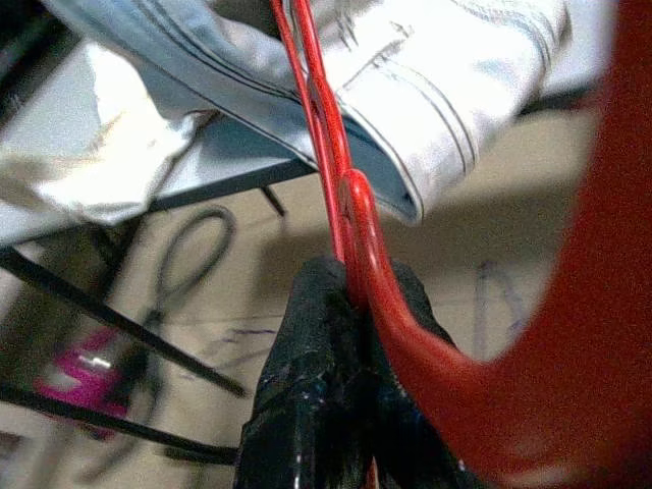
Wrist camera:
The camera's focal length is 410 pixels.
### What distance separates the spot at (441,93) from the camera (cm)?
About 22 centimetres.

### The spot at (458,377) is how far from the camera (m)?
The camera is 0.07 metres from the spot at (458,377).

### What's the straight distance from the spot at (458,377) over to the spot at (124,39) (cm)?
22 centimetres

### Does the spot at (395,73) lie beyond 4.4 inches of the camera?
Yes.

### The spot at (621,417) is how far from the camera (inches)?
That's 2 inches.

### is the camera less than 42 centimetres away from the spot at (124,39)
Yes.

